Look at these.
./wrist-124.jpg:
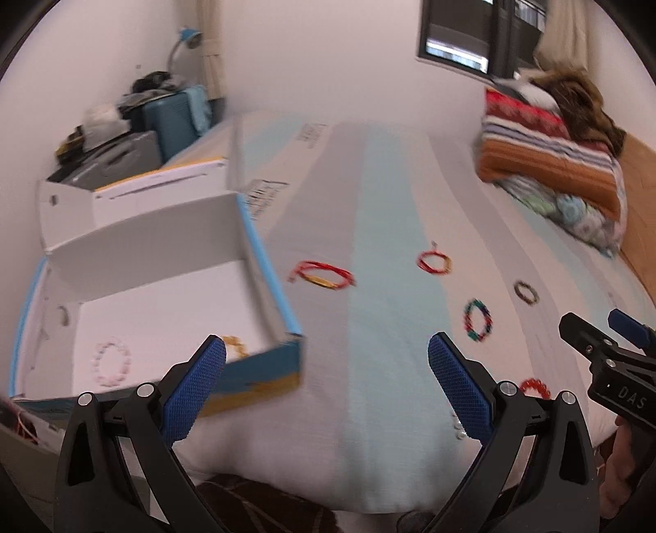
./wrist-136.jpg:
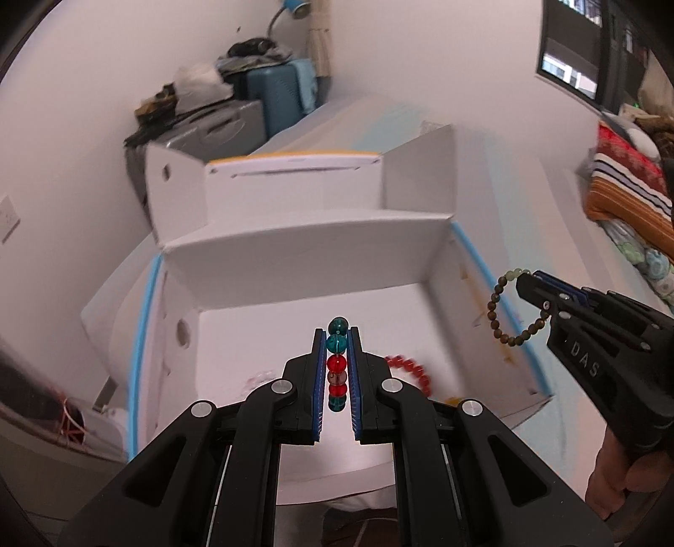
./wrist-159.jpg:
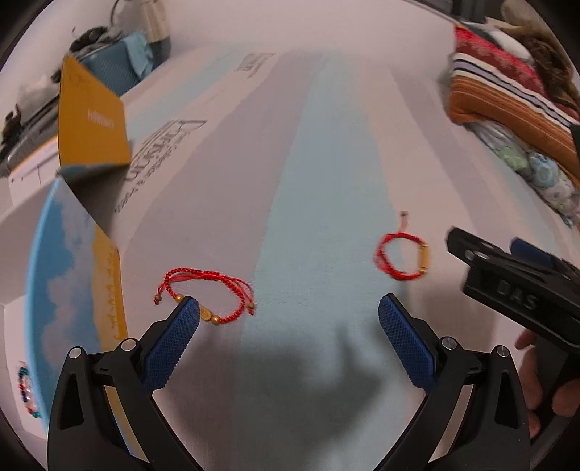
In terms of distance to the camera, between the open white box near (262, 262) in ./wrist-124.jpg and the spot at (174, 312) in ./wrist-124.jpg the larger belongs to the spot at (174, 312) in ./wrist-124.jpg.
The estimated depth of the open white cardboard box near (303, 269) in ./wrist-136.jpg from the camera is 0.297 m.
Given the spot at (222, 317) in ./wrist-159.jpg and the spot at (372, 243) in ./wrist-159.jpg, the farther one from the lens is the spot at (372, 243) in ./wrist-159.jpg.
